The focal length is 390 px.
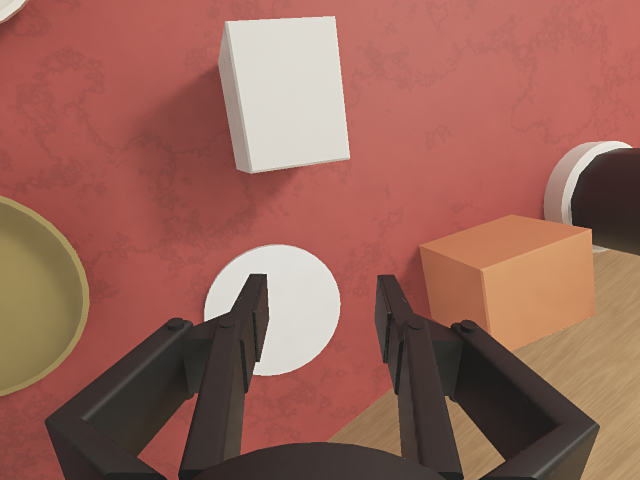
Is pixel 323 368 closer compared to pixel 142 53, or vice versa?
pixel 142 53

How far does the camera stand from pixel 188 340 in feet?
0.362

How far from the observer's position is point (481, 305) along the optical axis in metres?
0.238

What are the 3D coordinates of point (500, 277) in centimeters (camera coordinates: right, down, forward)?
(10.8, 2.2, 23.3)

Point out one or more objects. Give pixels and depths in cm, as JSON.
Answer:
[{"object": "coaster", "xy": [291, 303], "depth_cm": 27.0}, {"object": "block", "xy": [283, 92], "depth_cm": 17.1}]

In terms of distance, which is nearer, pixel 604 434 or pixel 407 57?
pixel 407 57

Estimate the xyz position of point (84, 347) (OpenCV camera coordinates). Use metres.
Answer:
(-0.145, 0.066, 0.241)

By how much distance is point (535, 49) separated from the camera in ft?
0.949

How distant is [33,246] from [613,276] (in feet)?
2.530

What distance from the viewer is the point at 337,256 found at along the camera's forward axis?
27.7 cm

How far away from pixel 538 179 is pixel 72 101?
0.328 meters

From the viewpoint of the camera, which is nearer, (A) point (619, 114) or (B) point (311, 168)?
(B) point (311, 168)

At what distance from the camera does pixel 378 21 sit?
252 mm

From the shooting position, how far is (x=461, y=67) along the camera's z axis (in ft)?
0.903

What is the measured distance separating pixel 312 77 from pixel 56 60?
0.470ft

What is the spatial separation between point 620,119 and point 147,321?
0.399 metres

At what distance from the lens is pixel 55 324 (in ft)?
0.737

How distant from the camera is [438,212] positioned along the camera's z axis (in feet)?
0.962
